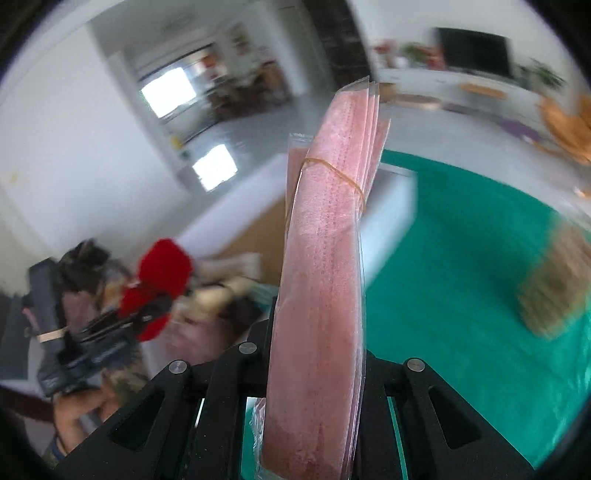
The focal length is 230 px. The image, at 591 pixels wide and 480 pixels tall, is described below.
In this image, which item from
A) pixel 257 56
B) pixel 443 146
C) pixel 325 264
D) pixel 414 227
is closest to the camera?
pixel 325 264

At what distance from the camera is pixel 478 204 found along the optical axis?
1.061 feet

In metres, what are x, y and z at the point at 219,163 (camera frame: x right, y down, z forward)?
(-0.869, -0.974, 2.484)

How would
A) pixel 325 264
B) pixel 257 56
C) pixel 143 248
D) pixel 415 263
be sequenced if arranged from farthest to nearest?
pixel 257 56 > pixel 143 248 > pixel 415 263 > pixel 325 264

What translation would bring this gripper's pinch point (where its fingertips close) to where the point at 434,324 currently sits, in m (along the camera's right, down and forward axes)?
(0.185, 0.067, 0.113)

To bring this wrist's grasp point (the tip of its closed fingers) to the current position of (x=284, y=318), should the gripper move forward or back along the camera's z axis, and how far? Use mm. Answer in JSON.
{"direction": "back", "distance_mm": 52}

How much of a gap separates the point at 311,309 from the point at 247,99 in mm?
4505

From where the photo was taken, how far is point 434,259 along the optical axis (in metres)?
0.301

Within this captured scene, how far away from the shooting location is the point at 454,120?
1.538m

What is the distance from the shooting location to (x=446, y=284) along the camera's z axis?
0.269m

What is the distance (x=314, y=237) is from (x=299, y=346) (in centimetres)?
4.2

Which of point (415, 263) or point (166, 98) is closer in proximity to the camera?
point (415, 263)

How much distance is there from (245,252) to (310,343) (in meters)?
0.406

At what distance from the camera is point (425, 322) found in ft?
0.820

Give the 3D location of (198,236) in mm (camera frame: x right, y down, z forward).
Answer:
(-209, -21, 477)

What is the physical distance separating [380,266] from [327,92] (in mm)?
3896

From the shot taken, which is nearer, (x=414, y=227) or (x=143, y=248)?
(x=414, y=227)

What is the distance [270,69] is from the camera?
3.069 meters

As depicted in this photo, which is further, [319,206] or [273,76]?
[273,76]

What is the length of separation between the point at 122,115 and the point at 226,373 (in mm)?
2155

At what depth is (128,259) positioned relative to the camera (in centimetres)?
182.3

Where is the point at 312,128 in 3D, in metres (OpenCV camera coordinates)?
(0.215, -1.272, 2.238)

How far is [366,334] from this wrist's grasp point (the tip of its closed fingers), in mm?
190

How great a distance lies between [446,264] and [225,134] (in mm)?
3825

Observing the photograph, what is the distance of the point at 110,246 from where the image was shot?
165.1 centimetres

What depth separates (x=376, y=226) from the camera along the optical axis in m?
0.330

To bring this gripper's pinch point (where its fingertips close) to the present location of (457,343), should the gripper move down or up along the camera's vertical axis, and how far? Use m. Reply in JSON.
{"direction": "down", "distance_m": 0.088}
